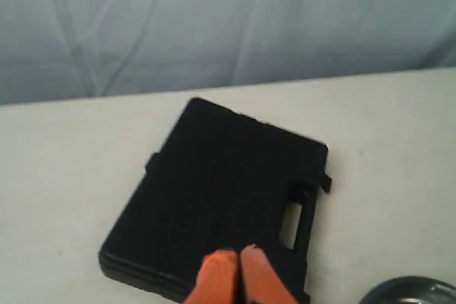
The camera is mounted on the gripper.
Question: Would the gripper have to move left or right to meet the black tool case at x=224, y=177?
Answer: left

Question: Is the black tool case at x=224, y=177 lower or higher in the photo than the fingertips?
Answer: higher

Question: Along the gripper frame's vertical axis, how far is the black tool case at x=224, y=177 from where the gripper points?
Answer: down: 11.4 centimeters

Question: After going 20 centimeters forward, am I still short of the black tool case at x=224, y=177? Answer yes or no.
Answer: yes

